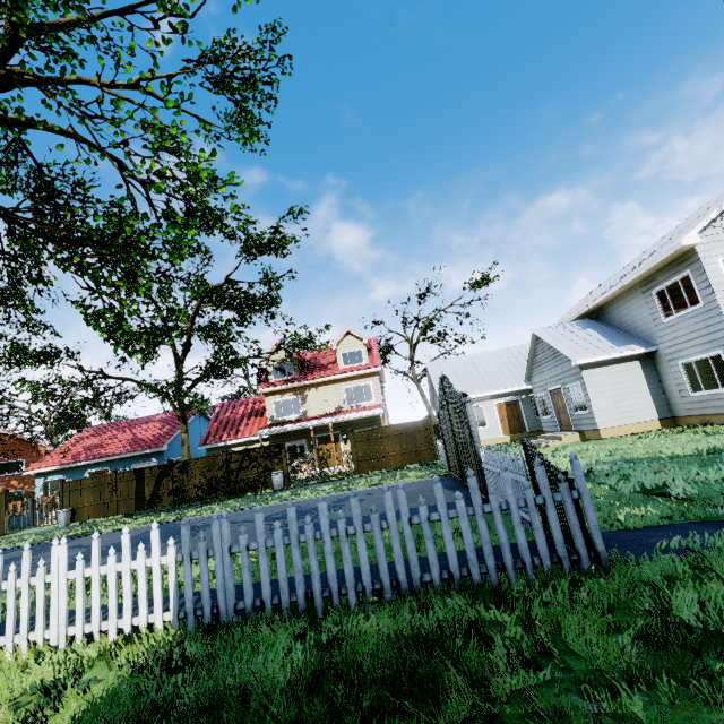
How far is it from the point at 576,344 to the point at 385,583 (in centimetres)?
1642

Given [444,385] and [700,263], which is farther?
[700,263]

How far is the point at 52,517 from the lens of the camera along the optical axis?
75.6ft

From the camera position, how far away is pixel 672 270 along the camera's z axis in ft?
44.7

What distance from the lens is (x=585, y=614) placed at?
9.50 feet

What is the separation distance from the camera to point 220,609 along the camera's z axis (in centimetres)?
397

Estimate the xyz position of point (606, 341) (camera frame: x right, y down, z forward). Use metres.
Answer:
(11.12, -0.95, 16.44)

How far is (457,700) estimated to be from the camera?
2.12 meters

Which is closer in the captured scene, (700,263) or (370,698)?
(370,698)

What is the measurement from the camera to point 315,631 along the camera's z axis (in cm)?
353

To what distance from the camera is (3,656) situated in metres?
3.83

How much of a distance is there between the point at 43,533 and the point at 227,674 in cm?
2338

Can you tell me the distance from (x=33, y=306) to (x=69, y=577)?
24.3m

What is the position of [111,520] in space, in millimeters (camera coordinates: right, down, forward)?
(-12762, 8095, 18438)

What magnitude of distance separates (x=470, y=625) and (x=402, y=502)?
4.31 ft

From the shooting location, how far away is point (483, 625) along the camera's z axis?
3096mm

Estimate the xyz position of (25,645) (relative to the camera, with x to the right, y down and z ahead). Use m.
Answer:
(-3.82, 3.21, 4.11)

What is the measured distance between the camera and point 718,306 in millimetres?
12055

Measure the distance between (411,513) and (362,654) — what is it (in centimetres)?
607

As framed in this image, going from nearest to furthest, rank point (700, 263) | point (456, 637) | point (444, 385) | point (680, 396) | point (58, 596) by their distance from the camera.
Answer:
point (456, 637), point (58, 596), point (444, 385), point (700, 263), point (680, 396)

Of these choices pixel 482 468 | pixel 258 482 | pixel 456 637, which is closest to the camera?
pixel 456 637

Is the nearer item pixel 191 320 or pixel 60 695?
pixel 60 695

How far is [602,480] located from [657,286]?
1087 cm
